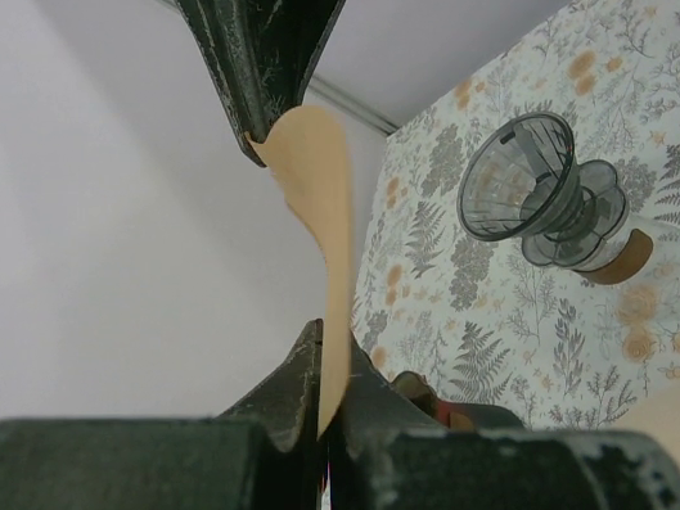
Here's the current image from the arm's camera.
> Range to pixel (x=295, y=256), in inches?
36.3 inches
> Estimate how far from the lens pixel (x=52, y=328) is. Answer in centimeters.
67.8 centimeters
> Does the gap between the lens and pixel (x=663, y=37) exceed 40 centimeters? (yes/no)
yes
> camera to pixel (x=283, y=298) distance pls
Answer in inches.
34.9 inches
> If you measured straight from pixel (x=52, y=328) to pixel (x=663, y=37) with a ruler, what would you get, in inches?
33.1 inches
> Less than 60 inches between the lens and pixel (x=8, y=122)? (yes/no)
yes
